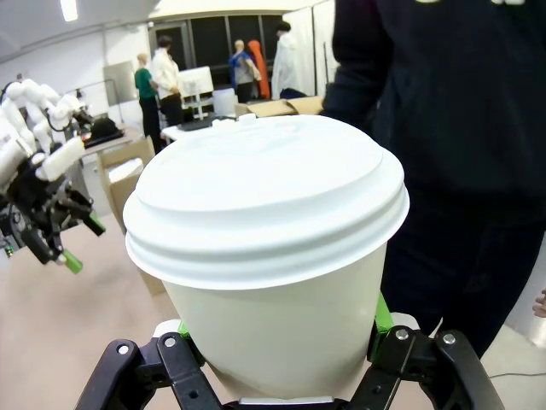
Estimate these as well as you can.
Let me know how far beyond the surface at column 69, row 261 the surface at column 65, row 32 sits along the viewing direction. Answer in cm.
The surface at column 65, row 32 is farther by 377 cm.
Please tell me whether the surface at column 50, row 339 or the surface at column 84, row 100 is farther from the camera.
The surface at column 84, row 100, I'd say.
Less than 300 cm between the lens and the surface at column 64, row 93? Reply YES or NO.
NO
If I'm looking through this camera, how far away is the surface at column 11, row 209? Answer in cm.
I'd estimate 146 cm.
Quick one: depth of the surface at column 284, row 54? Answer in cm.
Its depth is about 335 cm.
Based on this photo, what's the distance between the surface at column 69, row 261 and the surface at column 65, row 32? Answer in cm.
Roughly 623 cm.
